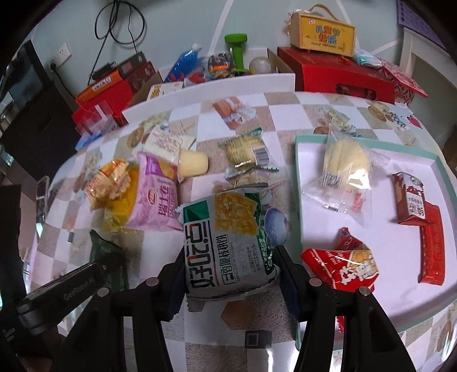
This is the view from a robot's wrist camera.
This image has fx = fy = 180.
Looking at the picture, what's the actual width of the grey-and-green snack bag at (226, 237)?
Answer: I'd say 4.8 centimetres.
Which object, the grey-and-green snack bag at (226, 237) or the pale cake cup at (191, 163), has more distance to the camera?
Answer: The pale cake cup is deeper.
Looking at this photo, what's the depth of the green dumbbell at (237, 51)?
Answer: I'd estimate 41.7 centimetres.
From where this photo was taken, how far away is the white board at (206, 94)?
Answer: It's about 31.7 centimetres away.
